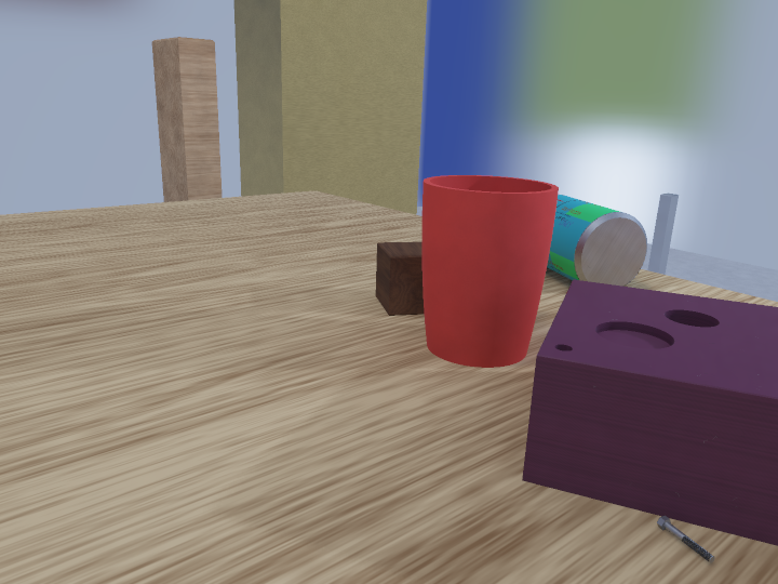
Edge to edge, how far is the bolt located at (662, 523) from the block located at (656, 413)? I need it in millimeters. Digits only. 5
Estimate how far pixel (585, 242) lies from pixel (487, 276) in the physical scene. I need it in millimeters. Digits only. 200
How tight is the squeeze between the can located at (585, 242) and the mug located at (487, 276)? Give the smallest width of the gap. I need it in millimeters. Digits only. 86
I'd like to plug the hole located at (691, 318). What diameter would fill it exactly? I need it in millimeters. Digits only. 25
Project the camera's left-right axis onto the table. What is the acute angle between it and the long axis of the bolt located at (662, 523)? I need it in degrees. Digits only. 65
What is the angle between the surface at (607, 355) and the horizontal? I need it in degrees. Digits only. 0
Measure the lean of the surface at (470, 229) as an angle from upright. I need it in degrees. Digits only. 2
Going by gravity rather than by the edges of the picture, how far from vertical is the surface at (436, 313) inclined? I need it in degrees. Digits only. 6
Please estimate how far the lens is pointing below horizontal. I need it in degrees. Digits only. 17
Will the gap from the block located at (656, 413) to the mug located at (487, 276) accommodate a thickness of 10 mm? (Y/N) Y.
